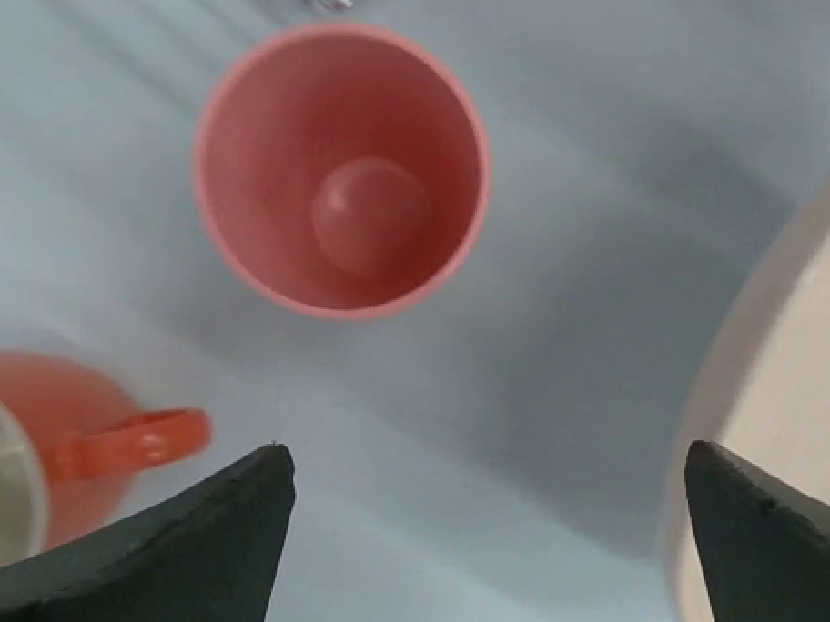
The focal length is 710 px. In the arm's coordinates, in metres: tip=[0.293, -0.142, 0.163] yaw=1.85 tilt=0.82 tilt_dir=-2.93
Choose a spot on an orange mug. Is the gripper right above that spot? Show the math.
Orange mug: at (26, 444)
Where the gripper would land: (465, 396)
Error right in the picture ~ -0.123 m
Error up in the picture ~ -0.002 m
Picture right, in the arm's axes = (cos(yaw), sin(yaw)) = (cos(1.85), sin(1.85)) = (-0.276, 0.961)
Picture up, in the arm's axes = (-sin(yaw), cos(yaw)) = (-0.961, -0.276)
Move = error right * picture right + error up * picture up = -0.123 * (-0.276, 0.961) + (-0.002) * (-0.961, -0.276) = (0.036, -0.118) m
Target = tip + move = (0.293, -0.142) + (0.036, -0.118) = (0.329, -0.260) m
Length of the move = sqrt(0.036**2 + (-0.118)**2) = 0.123 m
Lined up (within 0.02 m)? 0.123 >= 0.02, so no
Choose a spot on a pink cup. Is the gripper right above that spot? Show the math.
Pink cup: at (341, 159)
Where the gripper would land: (465, 396)
Error right in the picture ~ -0.048 m
Error up in the picture ~ 0.095 m
Picture right, in the arm's axes = (cos(yaw), sin(yaw)) = (cos(1.85), sin(1.85)) = (-0.276, 0.961)
Picture up, in the arm's axes = (-sin(yaw), cos(yaw)) = (-0.961, -0.276)
Move = error right * picture right + error up * picture up = -0.048 * (-0.276, 0.961) + 0.095 * (-0.961, -0.276) = (-0.078, -0.072) m
Target = tip + move = (0.293, -0.142) + (-0.078, -0.072) = (0.215, -0.214) m
Length of the move = sqrt((-0.078)**2 + (-0.072)**2) = 0.106 m
Lined up (within 0.02 m)? 0.106 >= 0.02, so no
